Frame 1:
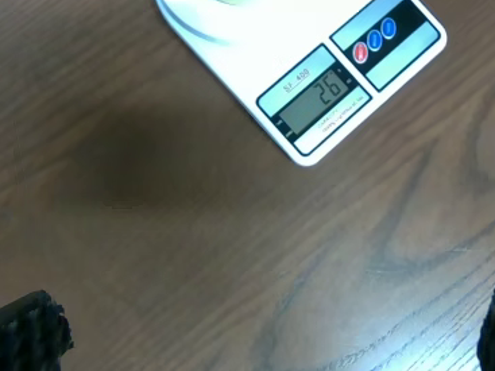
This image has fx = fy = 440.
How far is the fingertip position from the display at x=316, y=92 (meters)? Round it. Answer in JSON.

{"result_m": 0.24}

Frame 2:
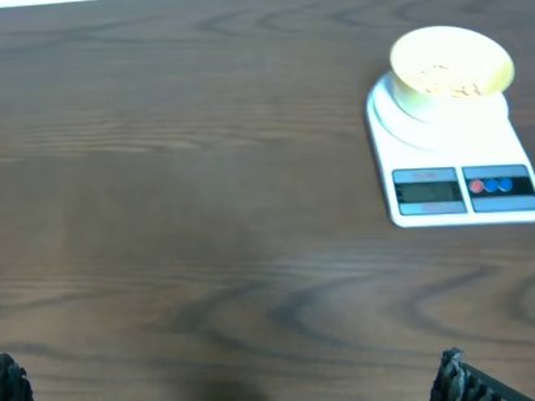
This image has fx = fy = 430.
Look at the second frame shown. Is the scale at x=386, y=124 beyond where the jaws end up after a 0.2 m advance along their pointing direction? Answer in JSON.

{"result": true}

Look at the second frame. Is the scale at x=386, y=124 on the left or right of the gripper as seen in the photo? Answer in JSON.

{"result": "right"}

